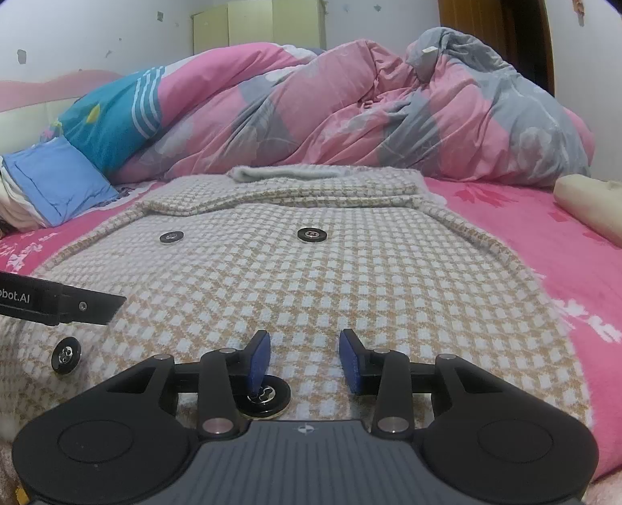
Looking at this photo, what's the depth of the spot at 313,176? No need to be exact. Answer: About 45 cm.
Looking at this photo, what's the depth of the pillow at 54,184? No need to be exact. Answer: About 49 cm.
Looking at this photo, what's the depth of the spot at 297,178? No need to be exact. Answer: About 45 cm.
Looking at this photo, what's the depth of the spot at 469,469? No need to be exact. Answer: About 4 cm.
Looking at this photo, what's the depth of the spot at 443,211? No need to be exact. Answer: About 31 cm.
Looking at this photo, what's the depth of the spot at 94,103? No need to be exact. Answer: About 58 cm.
